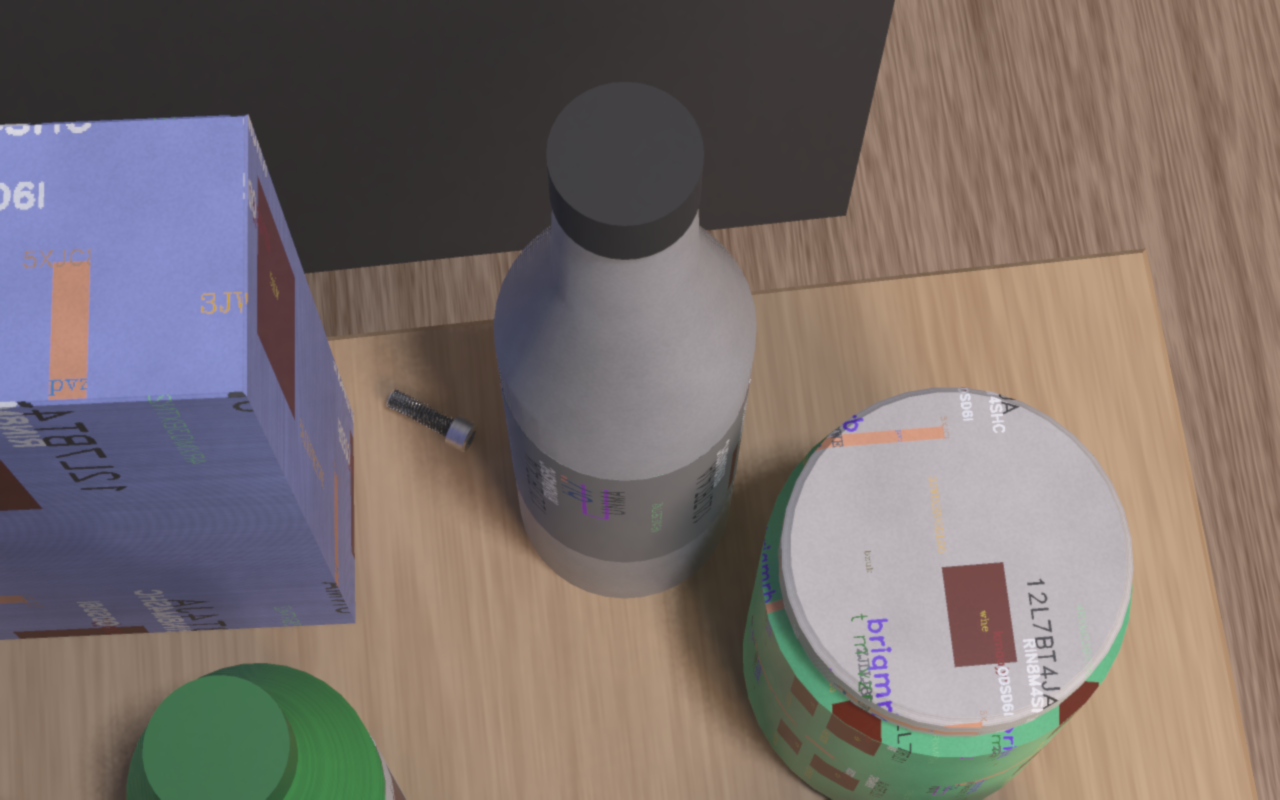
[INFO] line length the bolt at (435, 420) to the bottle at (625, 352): 177 mm
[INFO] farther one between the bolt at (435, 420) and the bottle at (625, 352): the bolt
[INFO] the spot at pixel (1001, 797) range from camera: 633 mm
